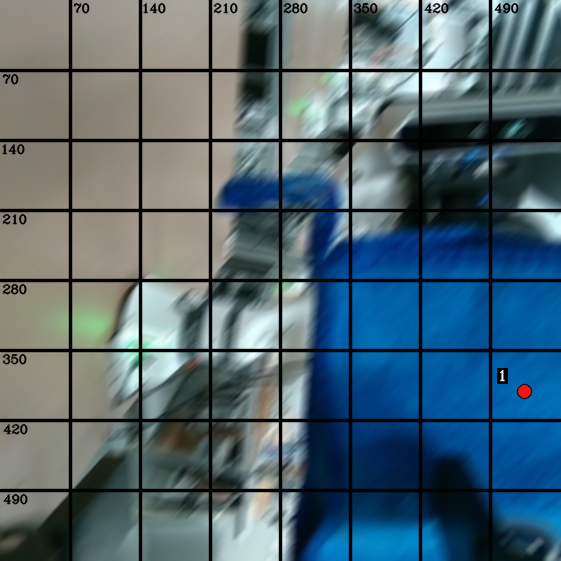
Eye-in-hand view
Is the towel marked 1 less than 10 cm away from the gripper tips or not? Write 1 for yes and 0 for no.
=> 1
